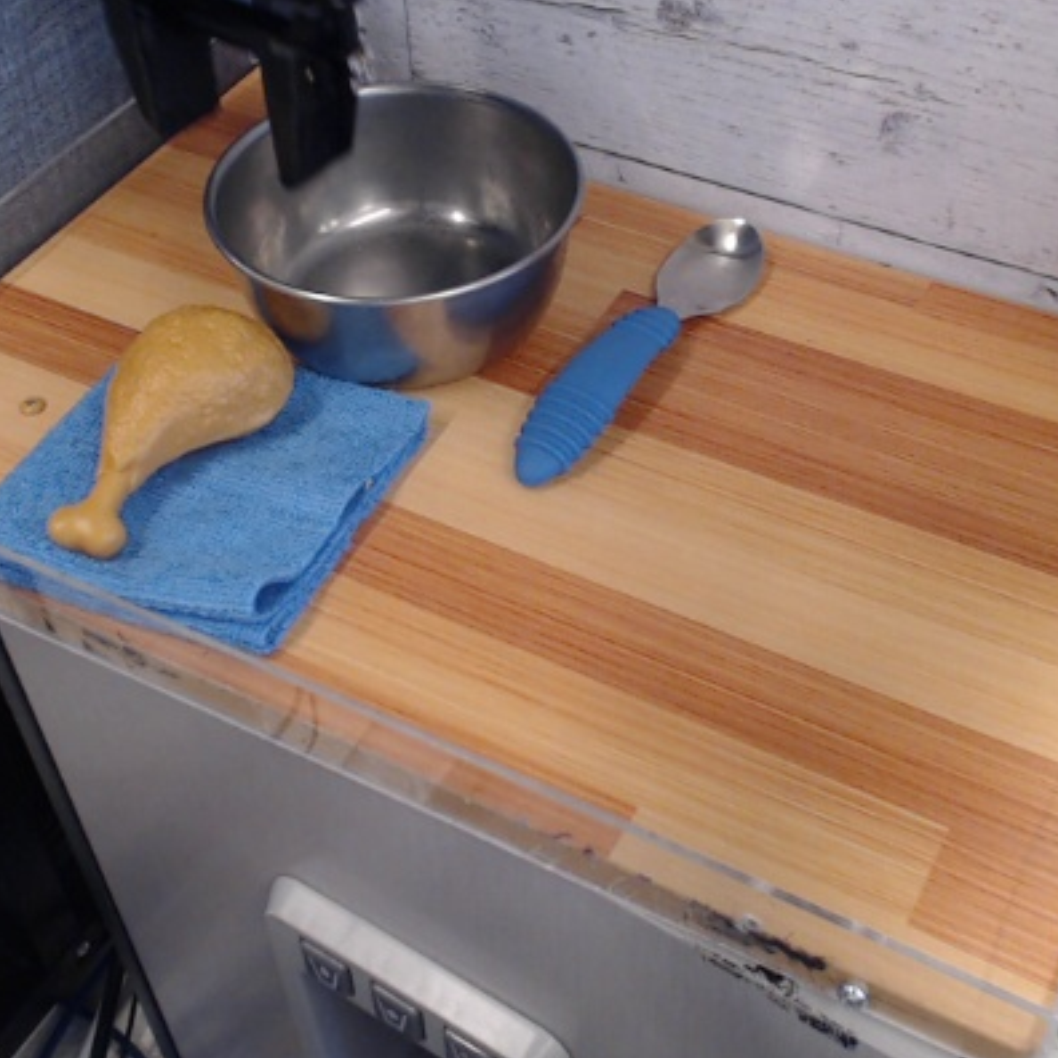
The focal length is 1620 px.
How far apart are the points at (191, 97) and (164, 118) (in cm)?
1.2
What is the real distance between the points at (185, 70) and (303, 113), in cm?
6.7
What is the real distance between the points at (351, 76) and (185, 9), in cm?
6.3
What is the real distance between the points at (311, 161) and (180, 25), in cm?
5.9
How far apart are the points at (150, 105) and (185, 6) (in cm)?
3.8
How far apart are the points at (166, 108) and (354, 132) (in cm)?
6.4
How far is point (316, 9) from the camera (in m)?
0.46
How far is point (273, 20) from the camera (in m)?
0.47
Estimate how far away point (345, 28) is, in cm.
45.3
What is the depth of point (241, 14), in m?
0.47
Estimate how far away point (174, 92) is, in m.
0.51
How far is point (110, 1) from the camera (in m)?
0.49
